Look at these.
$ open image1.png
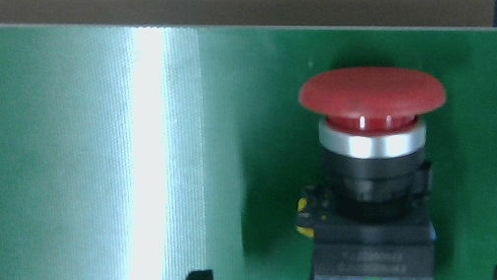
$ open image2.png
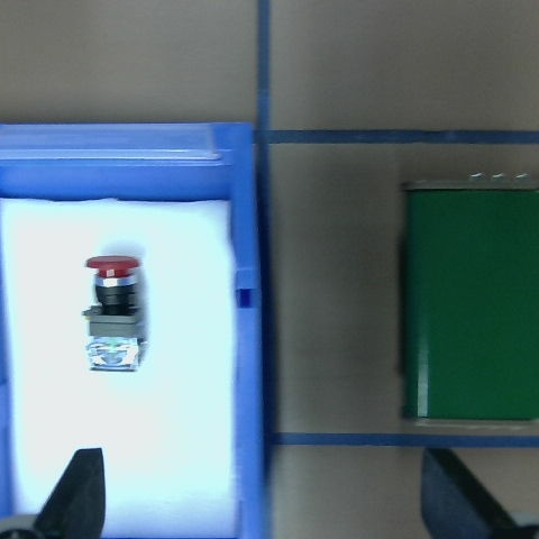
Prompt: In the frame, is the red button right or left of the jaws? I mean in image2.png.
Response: Left.

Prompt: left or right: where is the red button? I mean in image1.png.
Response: Right.

